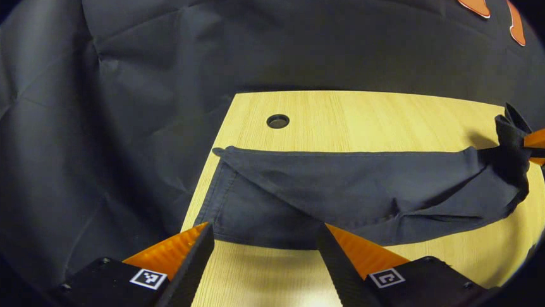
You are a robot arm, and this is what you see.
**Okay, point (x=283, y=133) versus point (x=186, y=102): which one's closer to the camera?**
point (x=283, y=133)

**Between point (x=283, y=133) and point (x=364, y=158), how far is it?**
19.7 cm

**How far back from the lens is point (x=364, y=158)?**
38.2 cm

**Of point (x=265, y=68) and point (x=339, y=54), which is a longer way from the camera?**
point (x=265, y=68)

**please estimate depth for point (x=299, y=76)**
48.1 cm

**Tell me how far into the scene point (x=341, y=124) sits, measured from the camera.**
47.6 cm

